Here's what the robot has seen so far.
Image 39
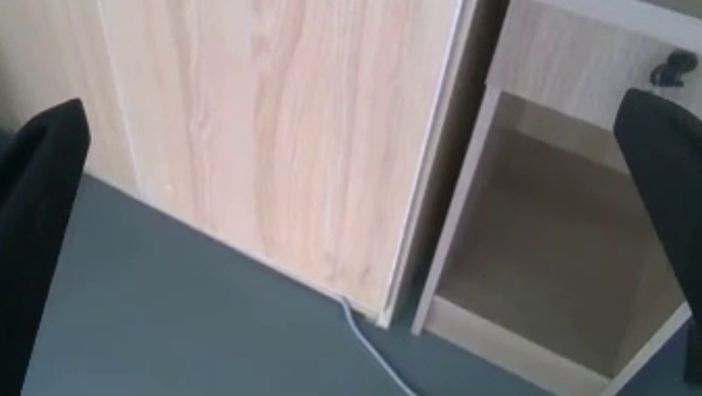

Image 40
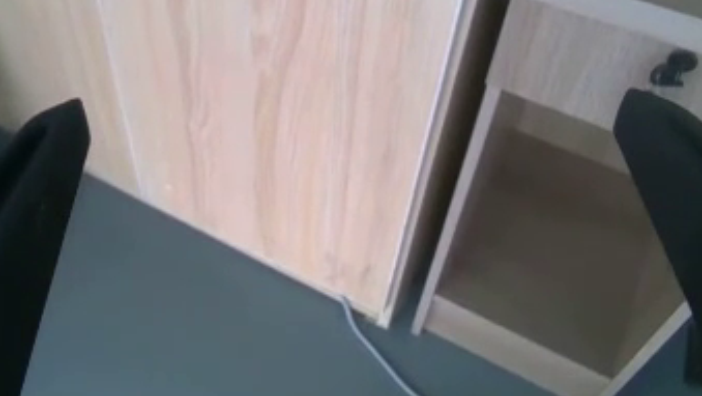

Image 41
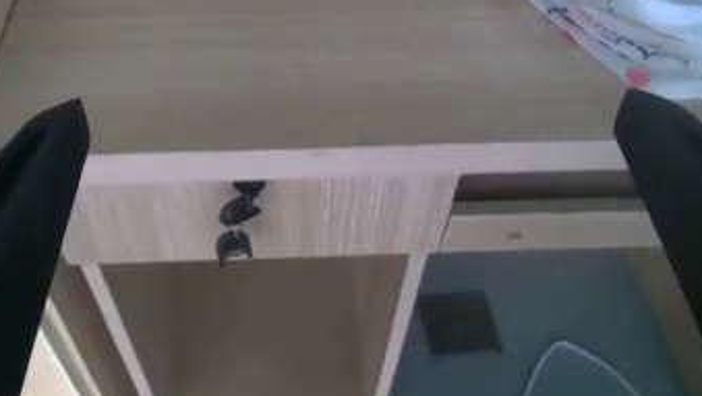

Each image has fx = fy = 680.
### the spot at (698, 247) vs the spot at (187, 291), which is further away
The spot at (187, 291).

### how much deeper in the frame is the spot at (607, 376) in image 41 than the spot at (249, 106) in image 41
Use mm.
677 millimetres.

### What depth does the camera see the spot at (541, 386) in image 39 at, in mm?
1097 millimetres.

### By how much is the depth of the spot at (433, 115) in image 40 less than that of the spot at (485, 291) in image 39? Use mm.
326 millimetres.

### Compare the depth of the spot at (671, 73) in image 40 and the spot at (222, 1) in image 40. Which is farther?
The spot at (222, 1) in image 40.

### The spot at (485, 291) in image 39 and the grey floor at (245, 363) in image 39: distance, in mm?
382 millimetres.

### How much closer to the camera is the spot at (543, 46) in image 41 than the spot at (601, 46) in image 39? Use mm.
98 millimetres.

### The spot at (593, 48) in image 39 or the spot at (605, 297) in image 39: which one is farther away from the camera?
The spot at (605, 297) in image 39.

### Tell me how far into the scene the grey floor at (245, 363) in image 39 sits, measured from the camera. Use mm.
1067 millimetres.

